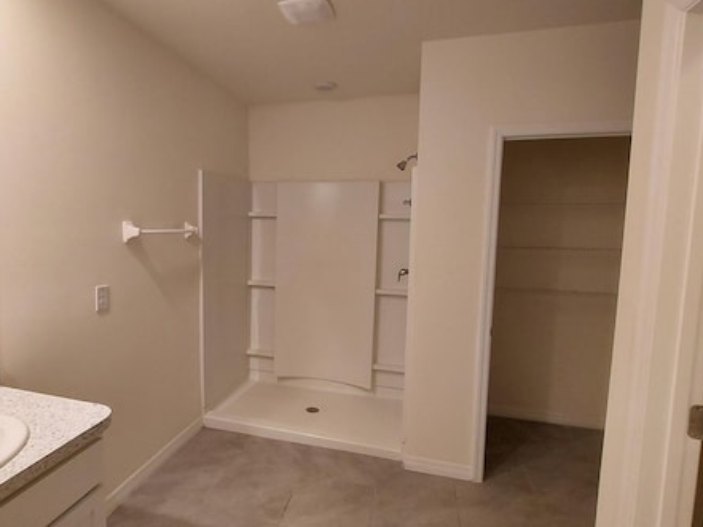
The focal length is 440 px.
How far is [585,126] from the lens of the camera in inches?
90.3

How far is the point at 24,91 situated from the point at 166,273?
117 cm

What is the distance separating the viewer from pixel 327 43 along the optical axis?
2327 millimetres

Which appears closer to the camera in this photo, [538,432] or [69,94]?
[69,94]

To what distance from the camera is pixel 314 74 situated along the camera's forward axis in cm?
279

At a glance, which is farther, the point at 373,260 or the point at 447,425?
the point at 373,260

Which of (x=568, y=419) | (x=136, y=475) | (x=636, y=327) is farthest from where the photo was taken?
(x=568, y=419)

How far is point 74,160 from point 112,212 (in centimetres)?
31

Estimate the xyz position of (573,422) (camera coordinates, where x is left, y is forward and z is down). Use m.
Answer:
(-1.55, 3.37, 1.14)

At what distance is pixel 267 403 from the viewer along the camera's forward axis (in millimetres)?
3274

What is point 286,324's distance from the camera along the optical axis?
359cm

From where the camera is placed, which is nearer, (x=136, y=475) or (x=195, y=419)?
(x=136, y=475)

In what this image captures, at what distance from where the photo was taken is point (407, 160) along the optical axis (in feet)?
10.3

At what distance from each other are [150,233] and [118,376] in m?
0.75

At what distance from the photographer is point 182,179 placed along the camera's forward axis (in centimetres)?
251

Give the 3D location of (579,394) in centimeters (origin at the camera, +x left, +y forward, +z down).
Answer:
(-157, 334, 93)

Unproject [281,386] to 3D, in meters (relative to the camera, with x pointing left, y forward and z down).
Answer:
(0.61, 3.64, 1.04)

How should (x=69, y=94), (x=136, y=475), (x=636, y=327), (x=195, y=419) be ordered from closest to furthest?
(x=636, y=327) → (x=69, y=94) → (x=136, y=475) → (x=195, y=419)

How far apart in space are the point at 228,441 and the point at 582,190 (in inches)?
114

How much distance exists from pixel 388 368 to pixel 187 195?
205 cm

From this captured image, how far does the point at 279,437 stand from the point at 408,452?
0.84m

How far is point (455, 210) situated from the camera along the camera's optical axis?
7.96ft

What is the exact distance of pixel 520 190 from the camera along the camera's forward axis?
323cm
